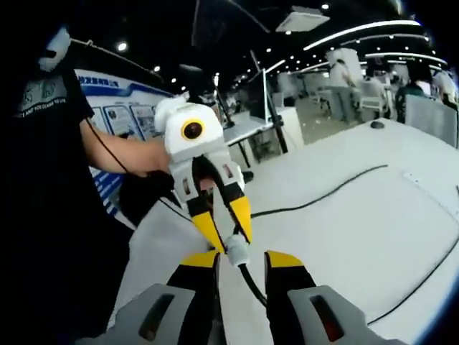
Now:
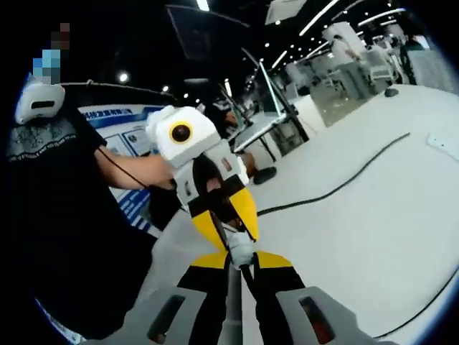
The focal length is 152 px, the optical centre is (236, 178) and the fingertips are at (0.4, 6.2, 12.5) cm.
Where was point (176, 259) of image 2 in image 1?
[155, 255]
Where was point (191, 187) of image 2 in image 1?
[191, 186]
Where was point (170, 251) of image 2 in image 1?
[148, 245]
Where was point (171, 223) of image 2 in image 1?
[149, 214]
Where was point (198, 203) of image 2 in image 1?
[197, 203]
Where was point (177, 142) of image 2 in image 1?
[186, 138]
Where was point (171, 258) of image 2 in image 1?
[149, 253]
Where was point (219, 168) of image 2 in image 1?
[220, 173]
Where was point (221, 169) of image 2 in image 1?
[222, 174]
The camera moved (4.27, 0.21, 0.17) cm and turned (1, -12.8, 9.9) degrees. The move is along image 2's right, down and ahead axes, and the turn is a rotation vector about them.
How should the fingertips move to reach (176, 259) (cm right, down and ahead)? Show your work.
In image 1: (155, 255)
Lens distortion: too large to triangulate
Estimated depth ~ 27.6 cm
Right of the camera ~ -12.8 cm
Down from the camera ~ 17.4 cm
From the fingertips = (right, down, depth) - fingertips = (-12.8, 17.4, 27.6) - (0.4, 6.2, 12.5) = (-13.2, 11.2, 15.1) cm
Would the fingertips close on that exact spot? no
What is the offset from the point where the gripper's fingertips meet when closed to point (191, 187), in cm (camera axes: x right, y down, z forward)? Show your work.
In image 1: (191, 186)
Lens distortion: small
Corrected for the turn = (191, 186) rotated by (-1, 12.8, -9.9) degrees = (228, 193)
Parallax in x = 228 - 191 = 37 px
Pixels from centre = 228 - 236 = -8 px
Depth = (focal length * move right - pixels from centre * move ahead) / parallax = (152 * 4.27 - (-8) * 0.17) / 37 = (649.04 - (-1.36)) / 37 = 650.4 / 37 = 17.6 cm
Right of the camera = (x - centre x) * depth / focal length = (191 - 236) * 17.6 / 152 = -5.2 cm
Down from the camera = (y - centre y) * depth / focal length = (187 - 178) * 17.6 / 152 = 1.0 cm
From the fingertips = (right, down, depth) - fingertips = (-5.2, 1.0, 17.6) - (0.4, 6.2, 12.5) = (-5.6, -5.2, 5.1) cm
Would the fingertips close on that exact spot? no
